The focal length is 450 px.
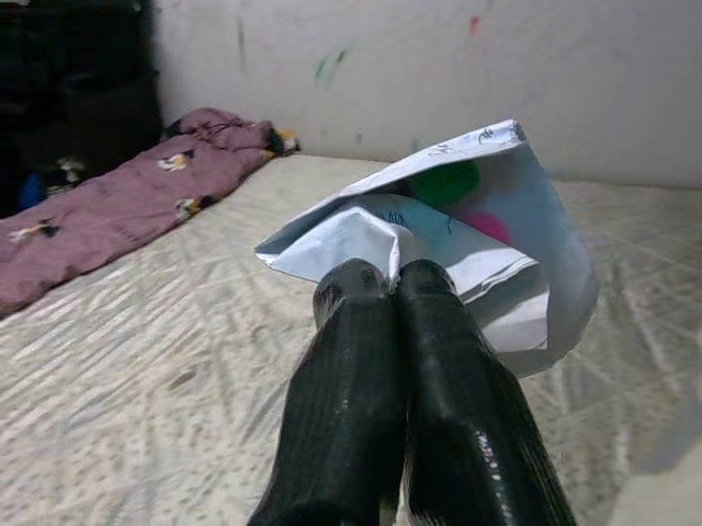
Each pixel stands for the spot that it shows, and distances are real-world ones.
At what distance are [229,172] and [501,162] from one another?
3.814ft

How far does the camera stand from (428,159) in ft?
0.401

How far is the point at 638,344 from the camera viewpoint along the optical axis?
630mm

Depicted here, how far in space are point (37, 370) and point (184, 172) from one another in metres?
0.708

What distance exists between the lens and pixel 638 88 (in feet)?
3.315

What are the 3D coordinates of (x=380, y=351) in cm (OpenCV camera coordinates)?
(0.4, 1.3, 6.5)

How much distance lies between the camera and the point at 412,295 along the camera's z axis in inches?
3.23

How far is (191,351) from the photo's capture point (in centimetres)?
64.6

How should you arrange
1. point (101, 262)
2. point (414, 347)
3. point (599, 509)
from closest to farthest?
1. point (414, 347)
2. point (599, 509)
3. point (101, 262)

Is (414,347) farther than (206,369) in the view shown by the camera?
No

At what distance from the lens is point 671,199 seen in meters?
1.018

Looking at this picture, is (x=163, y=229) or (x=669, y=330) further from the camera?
(x=163, y=229)

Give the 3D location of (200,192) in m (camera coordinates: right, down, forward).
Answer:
(-0.380, -0.169, 1.103)

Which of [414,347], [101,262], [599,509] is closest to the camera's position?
[414,347]

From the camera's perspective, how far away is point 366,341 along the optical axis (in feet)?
0.216

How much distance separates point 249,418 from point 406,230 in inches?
19.01

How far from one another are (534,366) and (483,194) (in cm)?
5.1

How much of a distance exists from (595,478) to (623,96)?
36.21 inches

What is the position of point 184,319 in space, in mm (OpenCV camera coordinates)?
(-270, 96, 713)

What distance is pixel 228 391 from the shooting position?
57.7 centimetres

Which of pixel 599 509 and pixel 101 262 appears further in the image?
pixel 101 262

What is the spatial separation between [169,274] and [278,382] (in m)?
0.374

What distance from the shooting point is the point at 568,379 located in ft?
1.889
